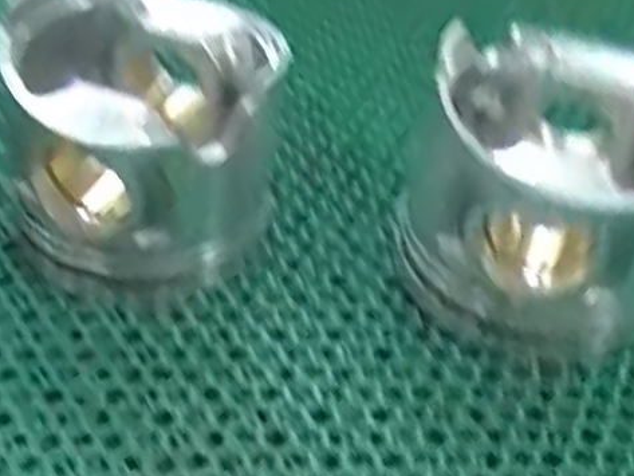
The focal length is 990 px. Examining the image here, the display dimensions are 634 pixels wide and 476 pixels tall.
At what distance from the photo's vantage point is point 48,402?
0.36 meters

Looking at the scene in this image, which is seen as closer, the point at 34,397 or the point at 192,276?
the point at 34,397

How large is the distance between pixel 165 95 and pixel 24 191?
0.265ft

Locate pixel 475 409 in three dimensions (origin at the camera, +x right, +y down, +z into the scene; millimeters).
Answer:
(60, 66, 391)

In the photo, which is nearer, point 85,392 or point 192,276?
point 85,392

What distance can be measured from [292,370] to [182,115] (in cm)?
12.7

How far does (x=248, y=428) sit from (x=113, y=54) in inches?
6.73

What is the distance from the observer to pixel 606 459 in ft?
1.26

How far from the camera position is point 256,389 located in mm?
382

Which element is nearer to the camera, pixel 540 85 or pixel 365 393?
pixel 365 393

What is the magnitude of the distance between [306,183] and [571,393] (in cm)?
15.3

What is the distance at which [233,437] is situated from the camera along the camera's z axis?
1.190ft

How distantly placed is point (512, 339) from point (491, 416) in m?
0.04

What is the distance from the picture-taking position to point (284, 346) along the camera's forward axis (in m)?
0.40

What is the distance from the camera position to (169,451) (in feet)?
1.17

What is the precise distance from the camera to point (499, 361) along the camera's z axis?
0.41 metres

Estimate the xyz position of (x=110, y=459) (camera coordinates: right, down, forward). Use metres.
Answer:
(-0.075, 0.080, 0.351)

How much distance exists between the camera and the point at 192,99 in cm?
44.3

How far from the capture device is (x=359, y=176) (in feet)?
1.58

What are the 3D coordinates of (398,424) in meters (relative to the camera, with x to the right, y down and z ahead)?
(0.031, 0.071, 0.381)

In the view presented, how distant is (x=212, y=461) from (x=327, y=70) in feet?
0.87
